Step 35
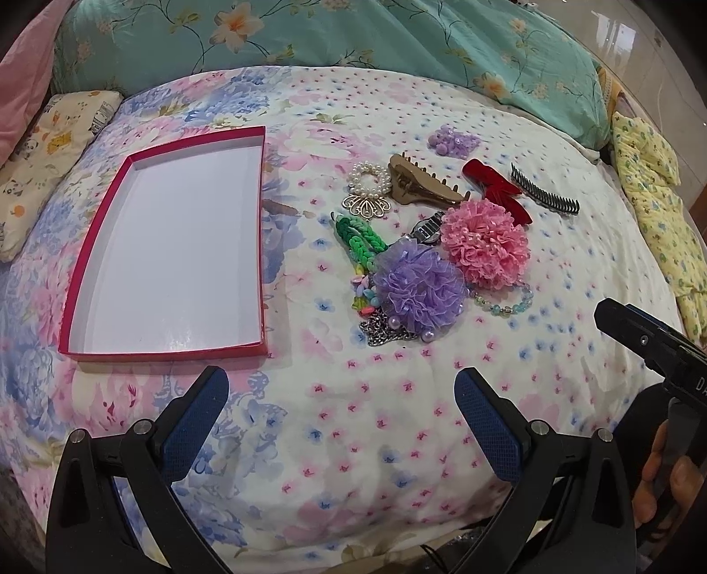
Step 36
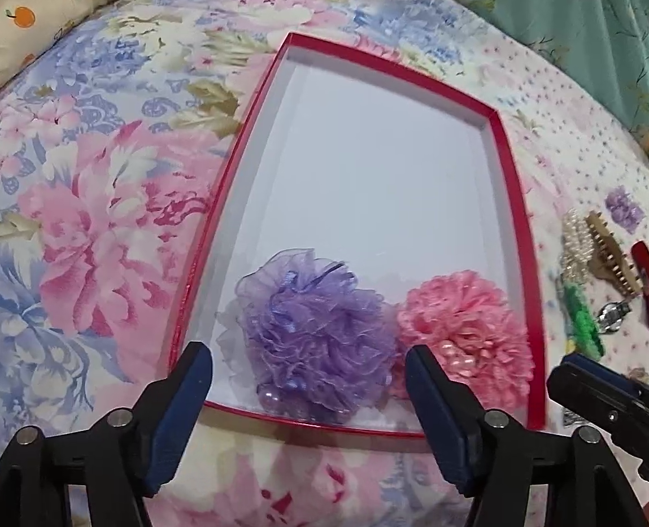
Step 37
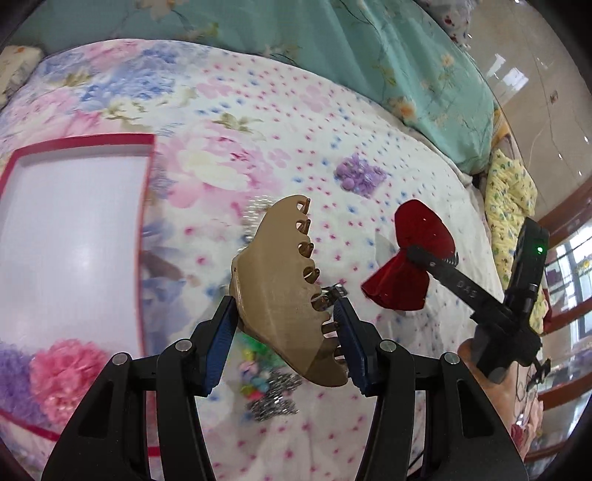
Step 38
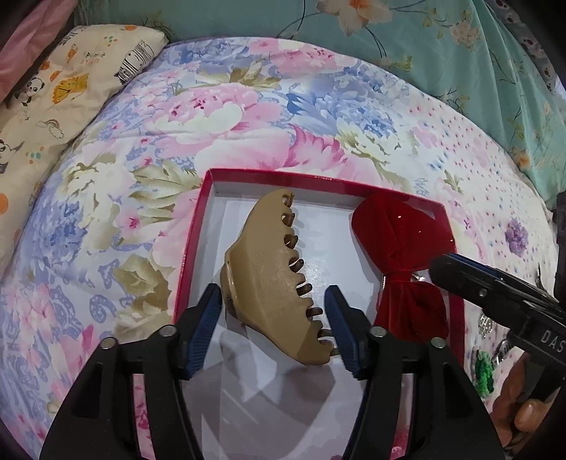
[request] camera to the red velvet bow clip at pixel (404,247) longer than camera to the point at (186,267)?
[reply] Yes.
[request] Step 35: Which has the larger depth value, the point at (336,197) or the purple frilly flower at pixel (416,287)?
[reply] Farther: the point at (336,197)
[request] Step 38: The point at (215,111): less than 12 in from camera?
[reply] Yes.
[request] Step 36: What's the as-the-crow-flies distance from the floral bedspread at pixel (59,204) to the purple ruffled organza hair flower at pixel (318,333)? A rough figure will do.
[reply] 7 in or so.
